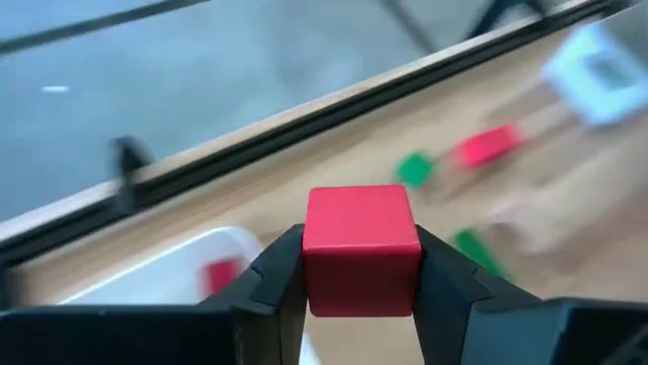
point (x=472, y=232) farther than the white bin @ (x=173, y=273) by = 7 centimetres
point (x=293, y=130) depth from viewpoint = 37 centimetres
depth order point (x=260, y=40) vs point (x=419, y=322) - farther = Point (x=260, y=40)
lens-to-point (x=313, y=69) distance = 154 centimetres
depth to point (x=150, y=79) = 140 centimetres
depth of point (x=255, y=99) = 143 centimetres
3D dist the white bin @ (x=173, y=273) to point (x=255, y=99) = 124 centimetres
